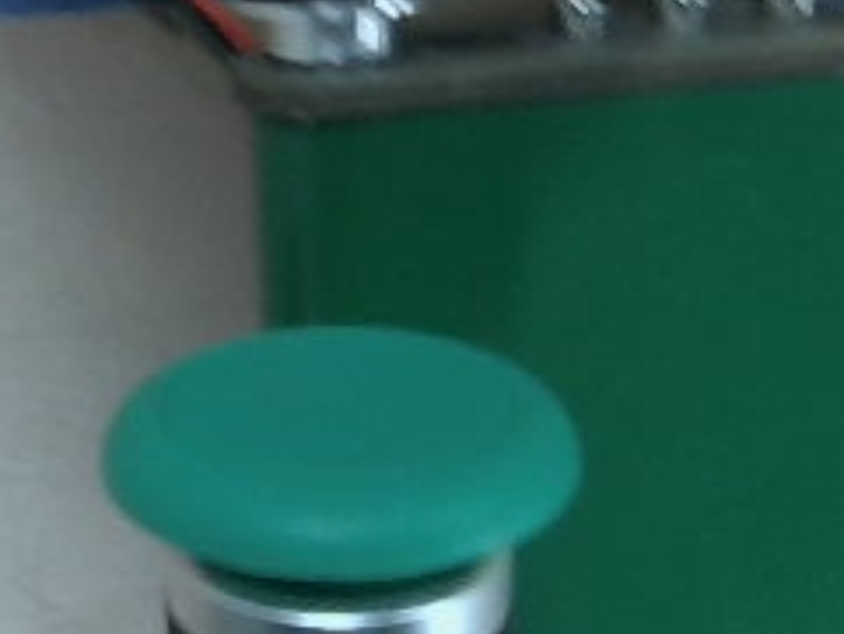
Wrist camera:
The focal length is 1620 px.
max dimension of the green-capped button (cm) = 3.8
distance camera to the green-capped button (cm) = 12.6
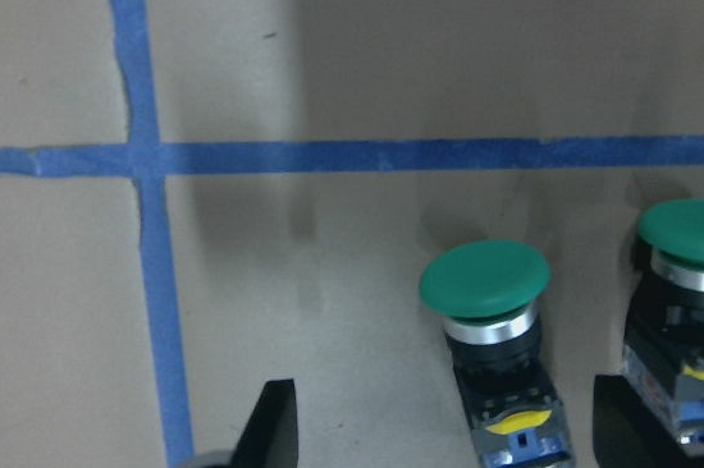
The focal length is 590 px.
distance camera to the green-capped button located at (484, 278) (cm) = 17.2
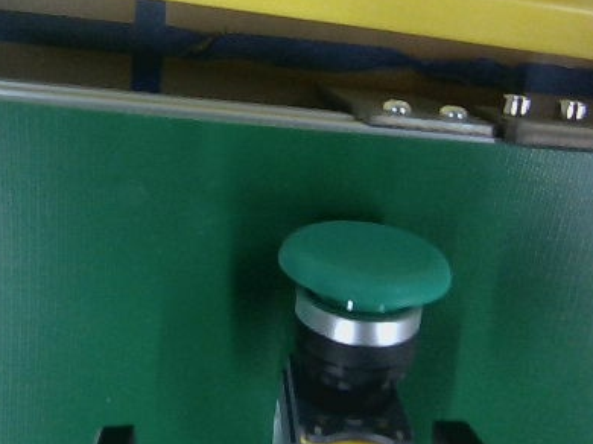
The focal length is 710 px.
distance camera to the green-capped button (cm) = 16.7
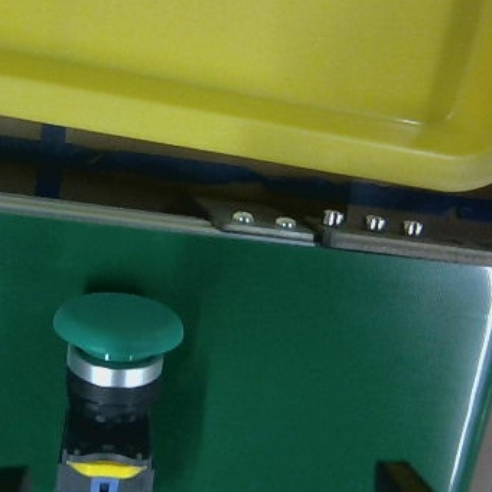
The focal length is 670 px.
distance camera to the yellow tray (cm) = 27.1
